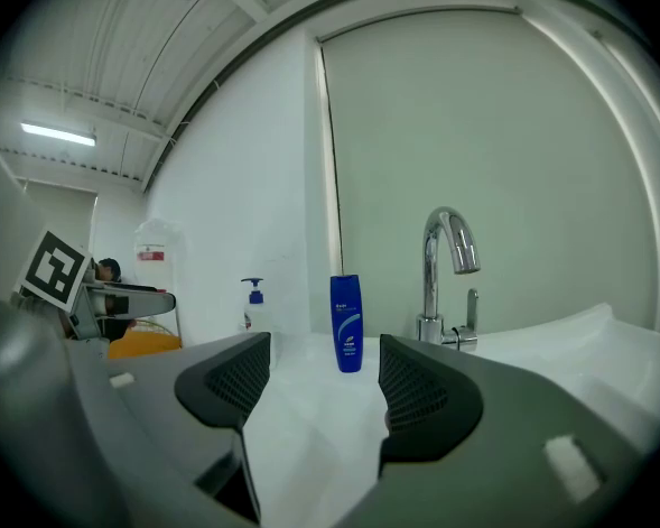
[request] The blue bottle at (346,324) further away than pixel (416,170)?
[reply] no
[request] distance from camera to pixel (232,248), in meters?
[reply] 0.555 m
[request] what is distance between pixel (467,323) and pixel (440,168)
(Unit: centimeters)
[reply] 42.7 cm
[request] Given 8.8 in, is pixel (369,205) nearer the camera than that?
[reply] no
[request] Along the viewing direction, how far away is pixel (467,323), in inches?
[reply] 9.0 in
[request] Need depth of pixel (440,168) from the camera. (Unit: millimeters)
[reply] 405 mm
